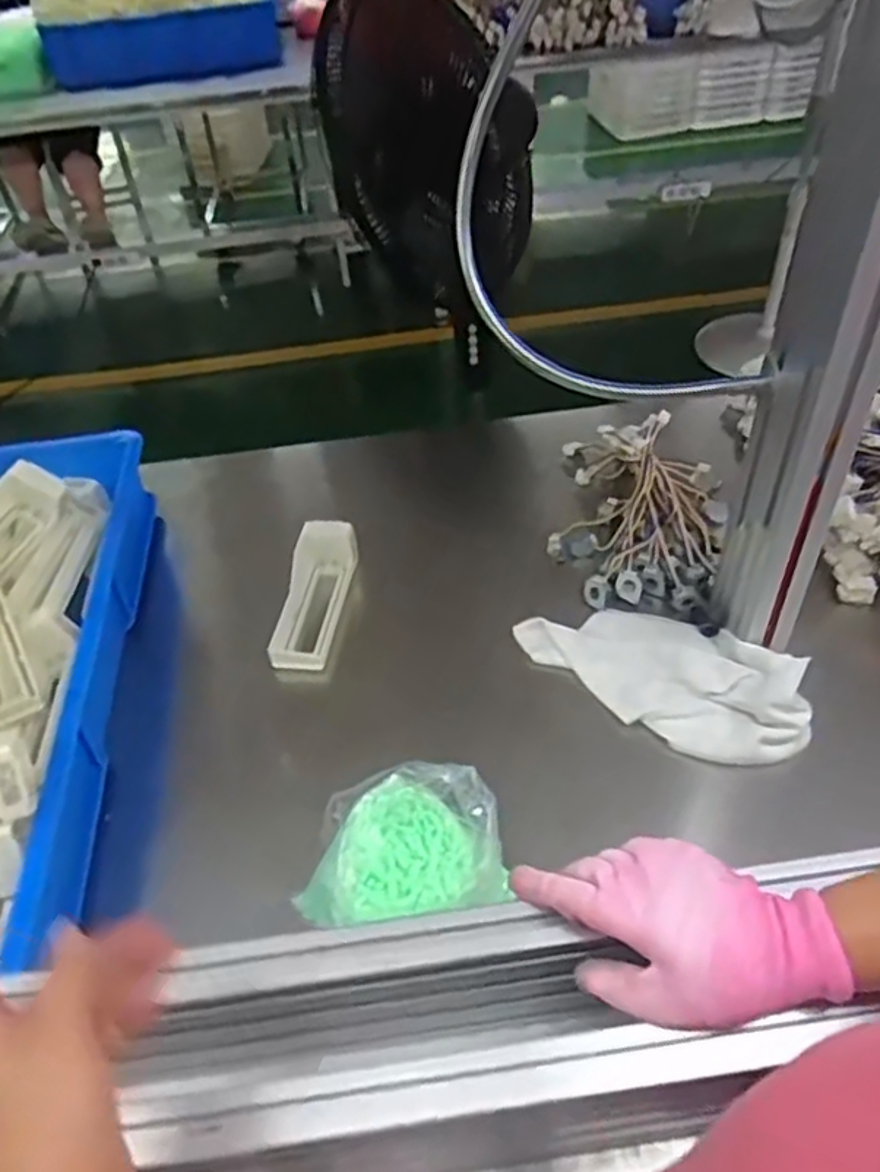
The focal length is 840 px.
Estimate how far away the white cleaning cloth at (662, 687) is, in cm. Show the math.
Endpoints: (513, 628), (812, 728)
True span ~ 28.4 cm
Span in the image = sqrt((812 - 513)**2 + (728 - 628)**2) = 315 px
Distance from the camera = focal length * true span / span in the image = 840 * 28.4 / 315 = 75.7 cm
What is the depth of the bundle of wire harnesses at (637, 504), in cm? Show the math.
Endpoints: (661, 409), (661, 614)
True span ~ 21.4 cm
Span in the image = 614 - 409 = 205 px
Distance from the camera = focal length * true span / span in the image = 840 * 21.4 / 205 = 87.7 cm
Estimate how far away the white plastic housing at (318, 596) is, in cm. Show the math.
Endpoints: (335, 520), (294, 672)
True span ~ 15.7 cm
Span in the image = sqrt((335 - 294)**2 + (672 - 520)**2) = 157 px
Distance from the camera = focal length * true span / span in the image = 840 * 15.7 / 157 = 84.0 cm
